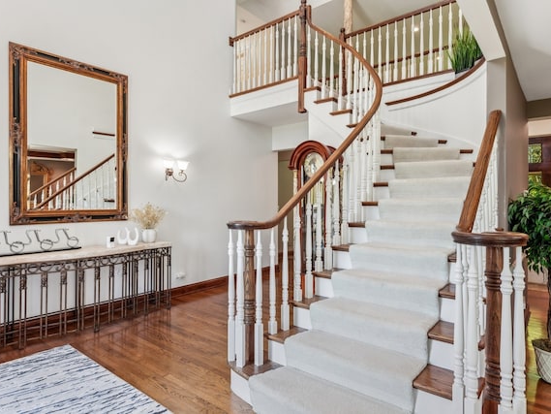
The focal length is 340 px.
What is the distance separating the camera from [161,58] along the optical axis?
445 centimetres

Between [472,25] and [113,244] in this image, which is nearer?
[472,25]

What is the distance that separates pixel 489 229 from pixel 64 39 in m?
4.42

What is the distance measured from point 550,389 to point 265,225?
7.47 ft

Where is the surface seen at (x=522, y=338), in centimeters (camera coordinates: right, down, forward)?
(104, 56, 141)

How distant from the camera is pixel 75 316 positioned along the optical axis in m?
3.70

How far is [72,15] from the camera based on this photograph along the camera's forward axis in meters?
3.66

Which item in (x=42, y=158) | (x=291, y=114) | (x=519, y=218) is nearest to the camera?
(x=519, y=218)

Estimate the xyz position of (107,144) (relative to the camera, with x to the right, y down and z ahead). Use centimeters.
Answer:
(-195, -72, 395)

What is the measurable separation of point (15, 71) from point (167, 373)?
10.3 feet

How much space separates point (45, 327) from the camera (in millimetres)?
3366

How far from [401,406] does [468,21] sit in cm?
240

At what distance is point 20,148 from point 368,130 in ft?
11.2

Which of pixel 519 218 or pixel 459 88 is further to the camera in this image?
pixel 459 88

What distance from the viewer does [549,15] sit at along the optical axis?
226 centimetres

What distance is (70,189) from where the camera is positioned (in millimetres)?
3684

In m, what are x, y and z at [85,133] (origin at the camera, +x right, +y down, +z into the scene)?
(-2.11, -0.82, 3.79)

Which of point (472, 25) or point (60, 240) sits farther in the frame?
point (60, 240)

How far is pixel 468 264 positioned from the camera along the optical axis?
158cm

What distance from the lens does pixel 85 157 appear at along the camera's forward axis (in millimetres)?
3788

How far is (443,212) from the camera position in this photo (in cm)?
289

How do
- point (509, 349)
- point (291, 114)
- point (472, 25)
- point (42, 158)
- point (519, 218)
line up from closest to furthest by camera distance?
point (509, 349), point (472, 25), point (519, 218), point (42, 158), point (291, 114)

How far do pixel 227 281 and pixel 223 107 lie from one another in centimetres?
272
